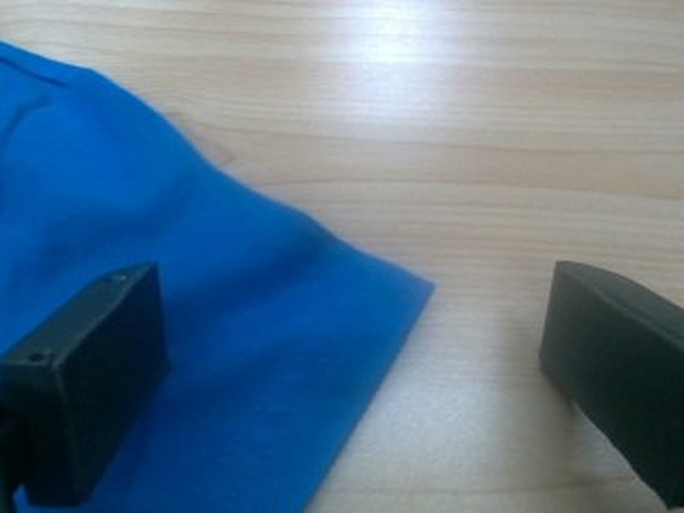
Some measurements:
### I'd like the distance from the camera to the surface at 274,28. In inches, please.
6.2 in

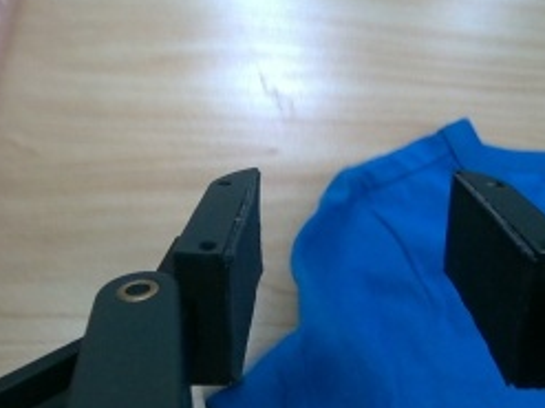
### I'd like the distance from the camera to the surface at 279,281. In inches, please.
6.5 in

